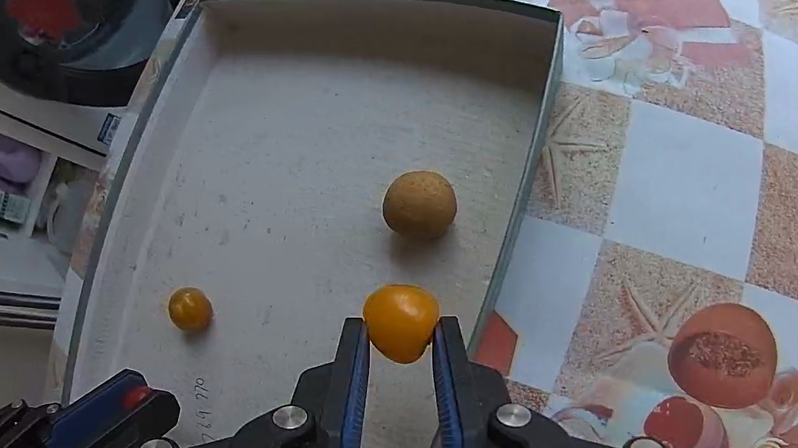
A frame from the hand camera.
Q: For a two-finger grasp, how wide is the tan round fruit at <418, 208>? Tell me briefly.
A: The physical width of the tan round fruit at <418, 208> comes out to 1.1 in.
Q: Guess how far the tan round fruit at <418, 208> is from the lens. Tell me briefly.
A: The z-distance from the camera to the tan round fruit at <418, 208> is 6.4 in.
